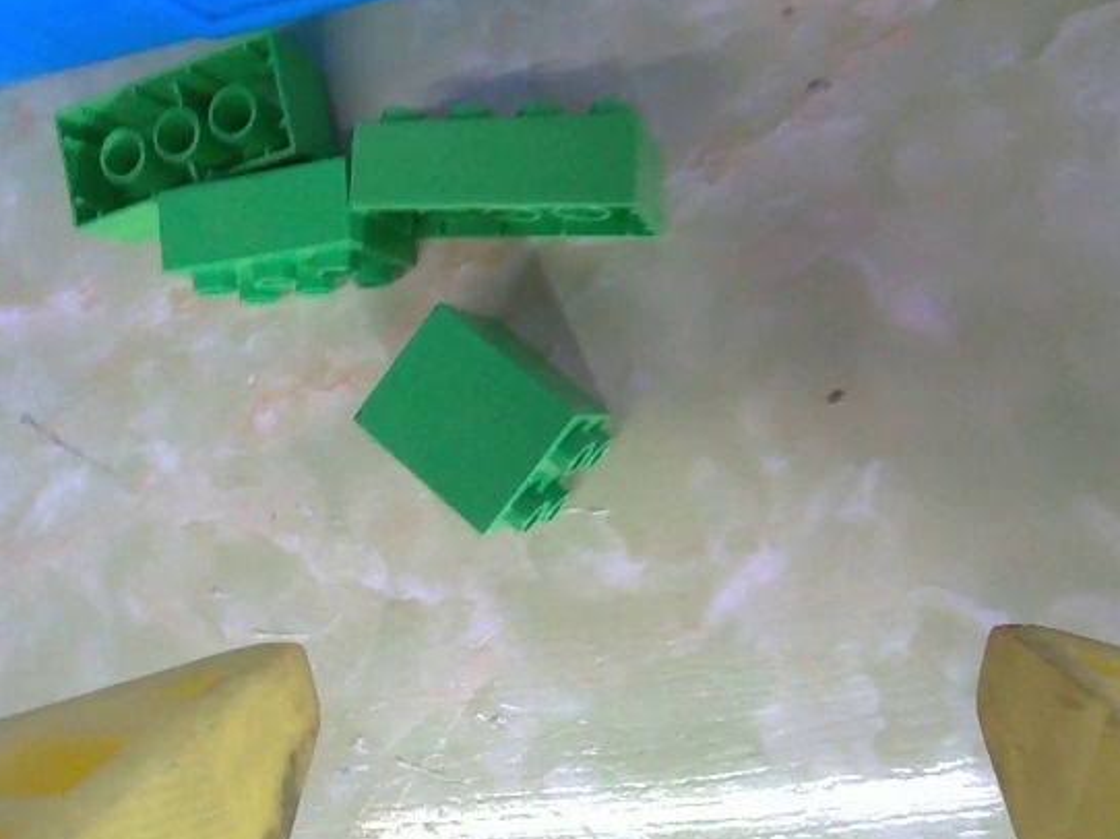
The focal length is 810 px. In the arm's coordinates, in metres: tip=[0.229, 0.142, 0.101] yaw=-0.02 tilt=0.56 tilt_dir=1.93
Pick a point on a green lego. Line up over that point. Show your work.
Green lego: pixel (472, 410)
Going straight down, the gripper lands at: (737, 548)
Gap right in the picture ≈ -0.050 m
Gap up in the picture ≈ 0.032 m
Picture right, in the arm's axes = (cos(yaw), sin(yaw)) = (cos(-0.02), sin(-0.02)) = (1.000, -0.020)
Picture up, in the arm's axes = (-sin(yaw), cos(yaw)) = (0.020, 1.000)
Move = gap right * picture right + gap up * picture up = -0.050 * (1.000, -0.020) + 0.032 * (0.020, 1.000) = (-0.049, 0.033) m
Target = tip + move = (0.229, 0.142) + (-0.049, 0.033) = (0.180, 0.175) m
Distance to move = sqrt((-0.049)^2 + 0.033^2) = 0.059 m
Lined up before the move (within 0.02 m)? 0.059 >= 0.02, so no
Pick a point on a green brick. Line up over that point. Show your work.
Green brick: pixel (540, 172)
Going straight down, the gripper lands at: (737, 548)
Gap right in the picture ≈ -0.034 m
Gap up in the picture ≈ 0.080 m
Picture right, in the arm's axes = (cos(yaw), sin(yaw)) = (cos(-0.02), sin(-0.02)) = (1.000, -0.020)
Picture up, in the arm's axes = (-sin(yaw), cos(yaw)) = (0.020, 1.000)
Move = gap right * picture right + gap up * picture up = -0.034 * (1.000, -0.020) + 0.080 * (0.020, 1.000) = (-0.032, 0.081) m
Target = tip + move = (0.229, 0.142) + (-0.032, 0.081) = (0.197, 0.223) m
Distance to move = sqrt((-0.032)^2 + 0.081^2) = 0.087 m
Lined up before the move (within 0.02 m)? 0.087 >= 0.02, so no
